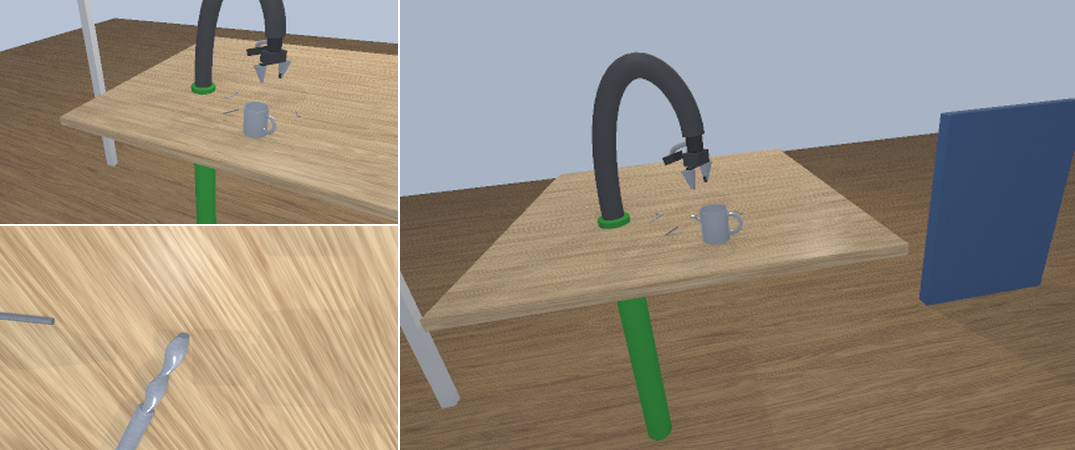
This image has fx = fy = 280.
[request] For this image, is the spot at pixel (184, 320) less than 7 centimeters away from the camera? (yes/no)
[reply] No
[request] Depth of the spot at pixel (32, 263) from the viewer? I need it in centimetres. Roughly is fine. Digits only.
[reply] 16
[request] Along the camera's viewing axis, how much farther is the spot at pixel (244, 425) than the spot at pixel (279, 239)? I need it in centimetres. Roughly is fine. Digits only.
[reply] 4
